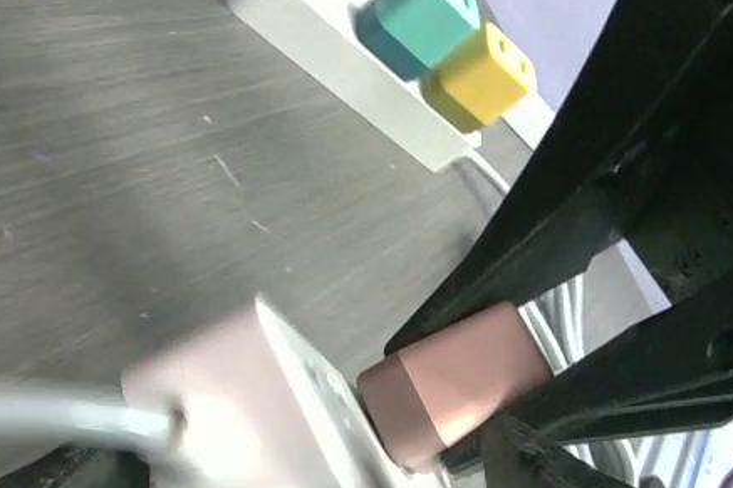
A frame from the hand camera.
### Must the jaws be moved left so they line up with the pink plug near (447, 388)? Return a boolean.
False

